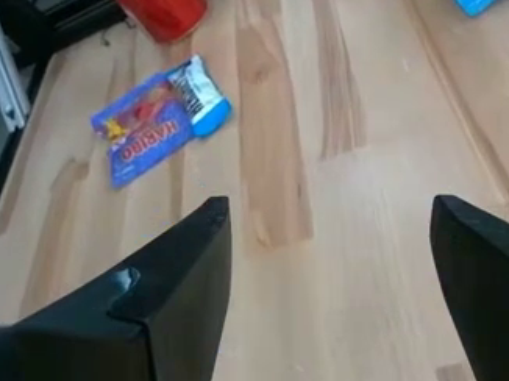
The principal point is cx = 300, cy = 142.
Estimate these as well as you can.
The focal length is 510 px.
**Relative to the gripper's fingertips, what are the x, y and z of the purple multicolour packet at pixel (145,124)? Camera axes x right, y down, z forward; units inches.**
-5.1, -1.2, 11.2

